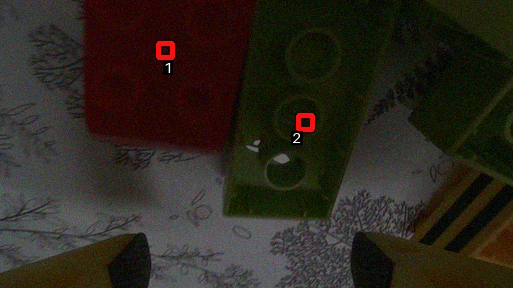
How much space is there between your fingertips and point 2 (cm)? 3.9cm
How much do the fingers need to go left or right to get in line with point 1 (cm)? 1.7cm to the left
